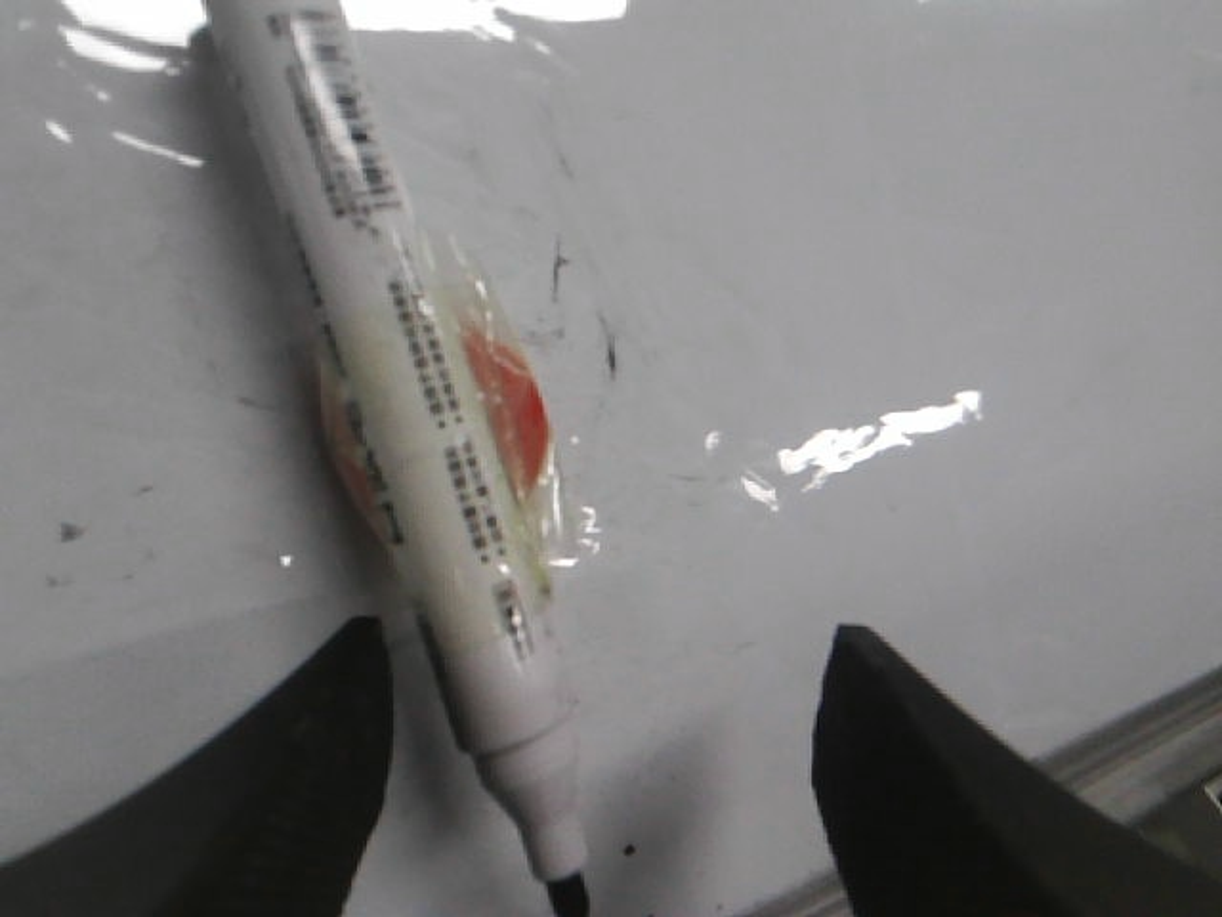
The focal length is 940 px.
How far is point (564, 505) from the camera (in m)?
0.147
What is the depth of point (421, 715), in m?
0.136
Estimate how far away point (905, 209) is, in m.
0.181
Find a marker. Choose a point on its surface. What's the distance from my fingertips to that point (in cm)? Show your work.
Where the fingertips would meet: pixel (608, 688), depth ≈ 11.6 cm
Marker: pixel (434, 421), depth ≈ 11.7 cm
Ahead = object depth − fingertip depth = 11.7 − 11.6 = 0.1 cm
Right of the fingertips ≈ -2.2 cm
Down from the fingertips ≈ -3.3 cm
Distance = √(ahead² + right² + down²) = √(0.1² + (-2.2)² + (-3.3)²) = 4.0 cm
